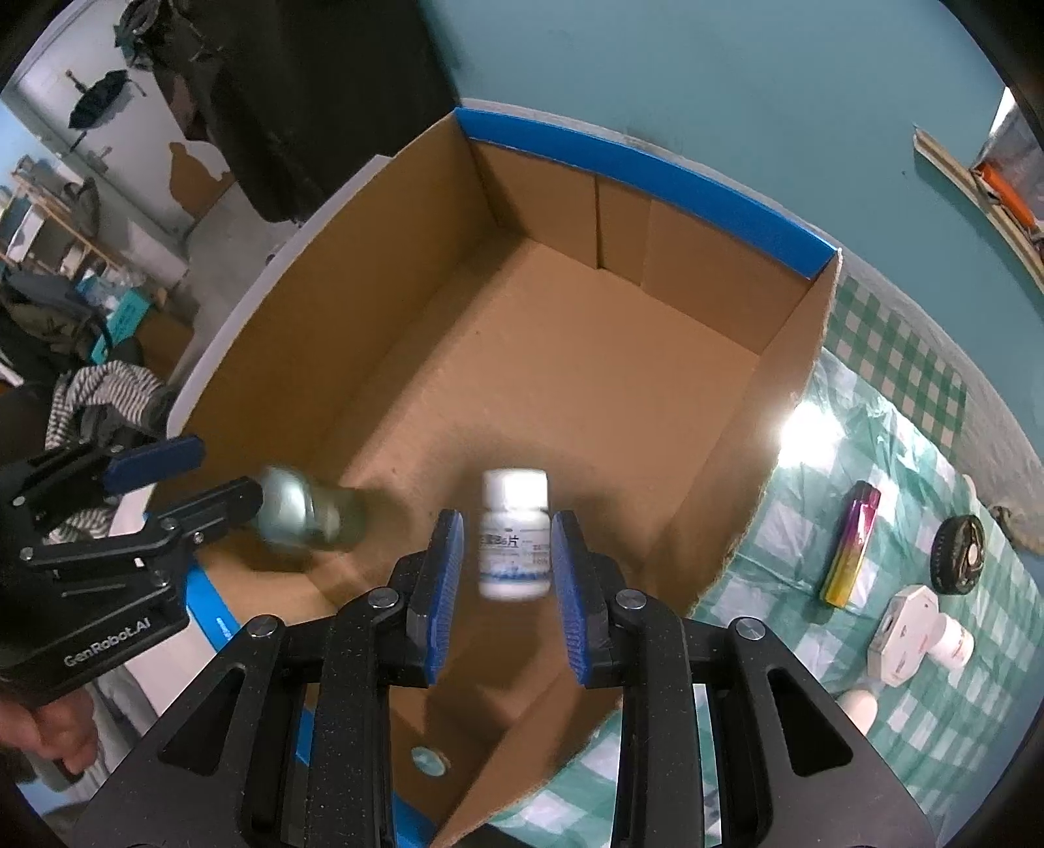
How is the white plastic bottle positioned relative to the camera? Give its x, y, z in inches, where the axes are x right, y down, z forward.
(0.1, 1.1, 4.2)
